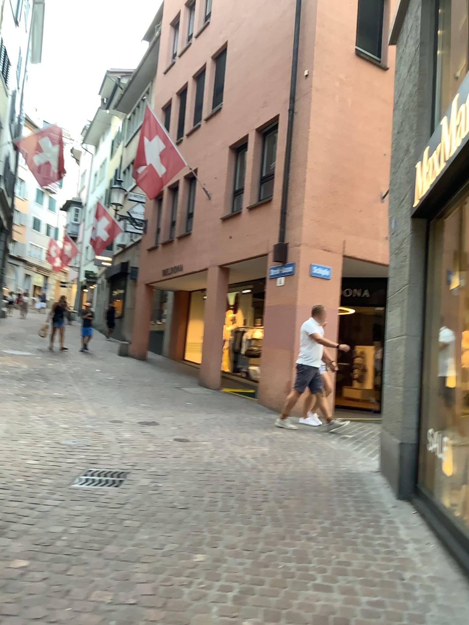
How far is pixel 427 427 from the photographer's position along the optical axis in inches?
170

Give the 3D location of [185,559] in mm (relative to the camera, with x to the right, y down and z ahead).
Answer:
(-262, 1386, 2848)

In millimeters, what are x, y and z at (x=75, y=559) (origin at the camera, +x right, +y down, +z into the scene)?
(-842, 1352, 2779)

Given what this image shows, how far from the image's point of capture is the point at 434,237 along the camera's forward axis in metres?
4.50

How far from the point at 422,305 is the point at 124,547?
3.01 m

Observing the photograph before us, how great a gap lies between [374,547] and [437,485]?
3.54 feet

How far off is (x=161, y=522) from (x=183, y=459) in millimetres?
1532

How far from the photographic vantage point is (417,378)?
4418 mm

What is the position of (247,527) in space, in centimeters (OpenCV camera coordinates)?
(8, 143, 336)

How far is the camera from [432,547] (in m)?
3.19

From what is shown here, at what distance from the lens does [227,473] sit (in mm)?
4520

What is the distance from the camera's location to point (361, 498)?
4129 millimetres

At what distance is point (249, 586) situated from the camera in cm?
260

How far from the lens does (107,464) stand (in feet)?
14.9

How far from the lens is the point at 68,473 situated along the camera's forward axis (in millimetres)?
4223
